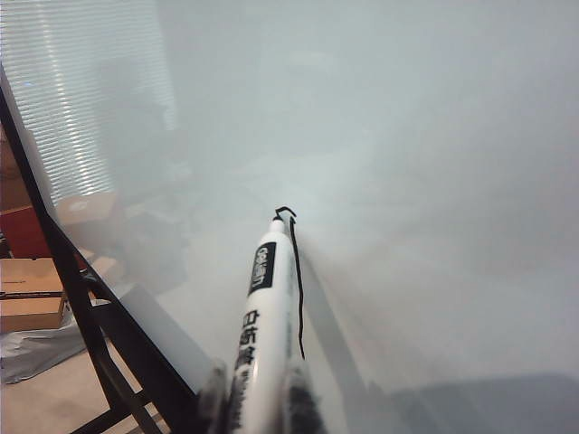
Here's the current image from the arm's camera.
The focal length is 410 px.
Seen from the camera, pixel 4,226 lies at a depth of 1479 millimetres.
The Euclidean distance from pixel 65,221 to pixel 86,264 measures 82 millimetres.
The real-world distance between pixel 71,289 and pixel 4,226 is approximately 780 millimetres.
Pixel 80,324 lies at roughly 994 millimetres from the camera.
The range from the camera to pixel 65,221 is 662 millimetres.
